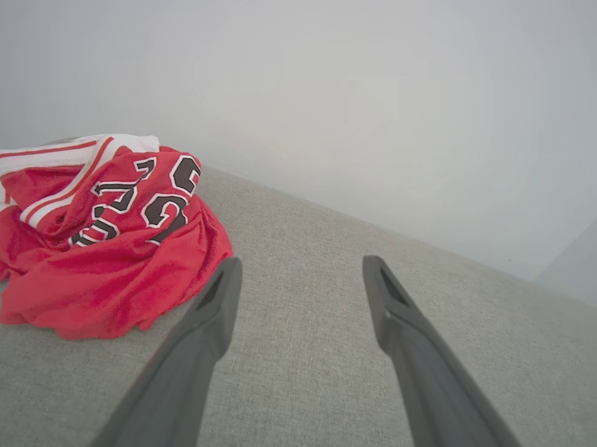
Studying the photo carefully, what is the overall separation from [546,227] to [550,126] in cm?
25.3

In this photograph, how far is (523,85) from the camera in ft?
1.642

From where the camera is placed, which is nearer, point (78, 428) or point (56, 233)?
point (78, 428)

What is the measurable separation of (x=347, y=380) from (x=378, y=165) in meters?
0.454

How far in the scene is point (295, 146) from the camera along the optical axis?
0.580 metres

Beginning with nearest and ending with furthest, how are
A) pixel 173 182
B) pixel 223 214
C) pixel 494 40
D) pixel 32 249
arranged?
pixel 32 249, pixel 173 182, pixel 223 214, pixel 494 40

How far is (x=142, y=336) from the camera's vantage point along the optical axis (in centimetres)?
21.4

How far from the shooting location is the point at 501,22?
446 mm

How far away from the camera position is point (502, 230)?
2.231ft

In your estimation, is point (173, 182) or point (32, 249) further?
point (173, 182)

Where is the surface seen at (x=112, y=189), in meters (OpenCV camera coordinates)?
(-0.145, -0.027, 0.238)

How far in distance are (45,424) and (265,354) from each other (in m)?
0.132

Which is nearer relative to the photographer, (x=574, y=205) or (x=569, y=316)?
(x=569, y=316)

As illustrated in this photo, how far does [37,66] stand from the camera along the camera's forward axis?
51.5 cm

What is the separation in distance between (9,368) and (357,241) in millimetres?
320

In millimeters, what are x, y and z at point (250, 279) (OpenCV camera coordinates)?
(-43, 50, 278)

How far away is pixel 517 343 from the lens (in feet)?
1.005

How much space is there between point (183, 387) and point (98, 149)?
0.871 feet

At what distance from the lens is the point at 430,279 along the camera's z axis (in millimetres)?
351

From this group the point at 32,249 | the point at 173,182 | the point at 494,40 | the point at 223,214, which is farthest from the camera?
the point at 494,40

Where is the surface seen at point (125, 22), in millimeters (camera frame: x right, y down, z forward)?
(-276, -321, 471)

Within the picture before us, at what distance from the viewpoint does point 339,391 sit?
0.220m

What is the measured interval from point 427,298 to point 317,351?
0.146m
